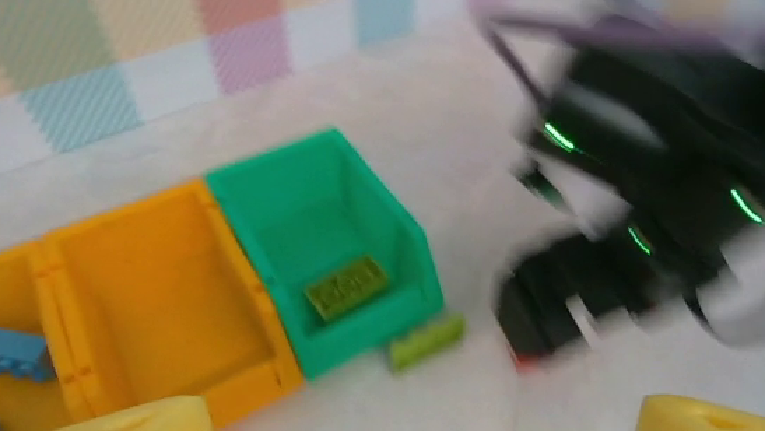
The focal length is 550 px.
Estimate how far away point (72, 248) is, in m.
0.40
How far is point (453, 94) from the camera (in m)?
0.65
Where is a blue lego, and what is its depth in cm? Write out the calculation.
Position in the image: (9, 351)
Endpoints: (12, 374), (20, 332)
Size in the image = sqrt((20 - 12)^2 + (374 - 332)^2) = 43 px
Actual size ≈ 3.0 cm
Depth = focal length * actual size / size in the image = 550 * 3.0 / 43 = 38.4 cm
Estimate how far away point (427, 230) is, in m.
0.52
